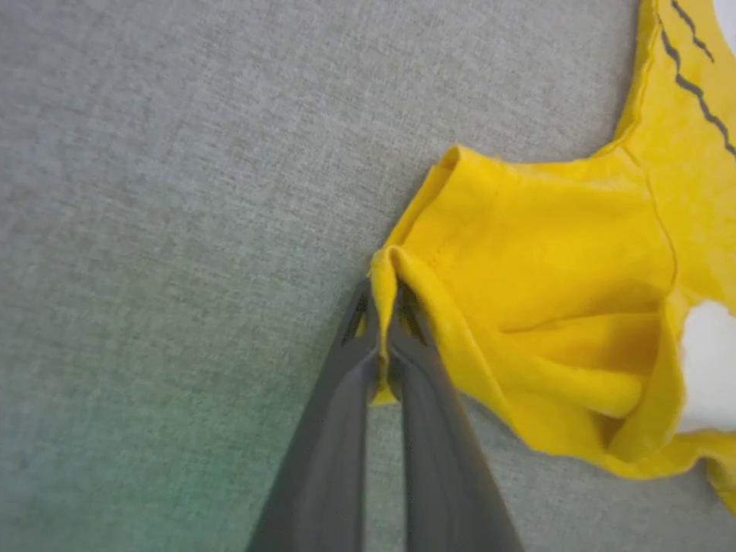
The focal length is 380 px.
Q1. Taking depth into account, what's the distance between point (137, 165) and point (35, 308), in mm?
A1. It's about 38 mm.

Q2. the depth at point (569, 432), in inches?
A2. 4 in or so.

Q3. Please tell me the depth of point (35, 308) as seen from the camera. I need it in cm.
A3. Depth: 8 cm.

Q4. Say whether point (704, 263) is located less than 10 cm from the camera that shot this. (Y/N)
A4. N

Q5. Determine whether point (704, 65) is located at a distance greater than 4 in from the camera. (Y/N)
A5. Y

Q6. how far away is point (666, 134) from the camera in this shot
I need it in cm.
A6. Maybe 14 cm.

